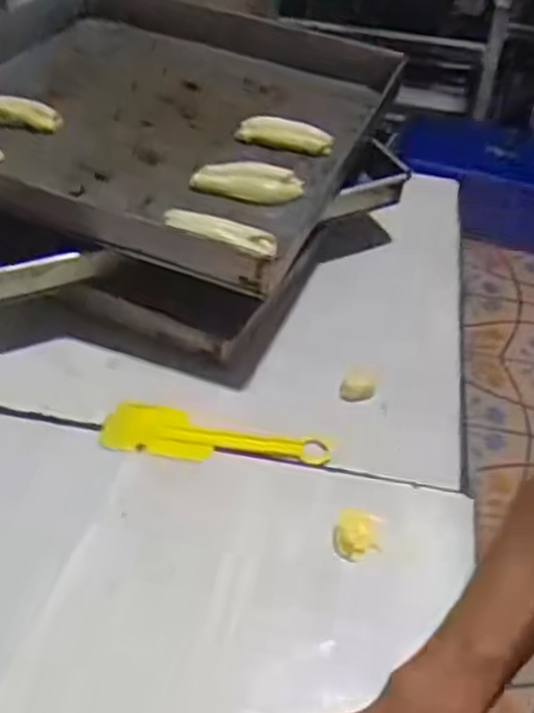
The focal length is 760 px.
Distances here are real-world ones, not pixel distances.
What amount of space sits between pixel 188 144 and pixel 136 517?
1.378ft

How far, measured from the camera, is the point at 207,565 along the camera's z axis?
55.8cm

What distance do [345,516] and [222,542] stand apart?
0.098 meters

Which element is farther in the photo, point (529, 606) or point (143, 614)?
point (143, 614)

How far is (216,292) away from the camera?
2.173 feet

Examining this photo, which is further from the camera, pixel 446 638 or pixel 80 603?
pixel 80 603

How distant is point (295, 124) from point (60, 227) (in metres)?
0.283

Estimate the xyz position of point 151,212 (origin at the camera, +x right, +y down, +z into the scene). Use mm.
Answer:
(-110, -136, 715)

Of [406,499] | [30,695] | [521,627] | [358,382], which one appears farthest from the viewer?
[358,382]

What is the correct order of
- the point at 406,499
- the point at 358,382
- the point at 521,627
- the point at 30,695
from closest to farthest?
the point at 521,627
the point at 30,695
the point at 406,499
the point at 358,382

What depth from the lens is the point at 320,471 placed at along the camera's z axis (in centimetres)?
63.0

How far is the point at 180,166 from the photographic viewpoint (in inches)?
31.62

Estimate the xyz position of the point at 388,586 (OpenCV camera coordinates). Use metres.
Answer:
(0.091, 0.170, 0.572)

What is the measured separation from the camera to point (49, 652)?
0.540 meters

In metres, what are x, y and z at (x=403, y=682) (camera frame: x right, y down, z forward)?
(0.075, 0.178, 0.426)

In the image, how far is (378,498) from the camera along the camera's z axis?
61.6cm

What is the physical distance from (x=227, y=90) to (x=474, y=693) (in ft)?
2.511

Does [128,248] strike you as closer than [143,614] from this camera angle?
No

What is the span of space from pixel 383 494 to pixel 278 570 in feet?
0.366

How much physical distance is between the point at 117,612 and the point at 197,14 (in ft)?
2.535

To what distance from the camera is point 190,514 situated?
58.7cm

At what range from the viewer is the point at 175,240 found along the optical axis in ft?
2.070

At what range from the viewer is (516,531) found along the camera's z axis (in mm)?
443
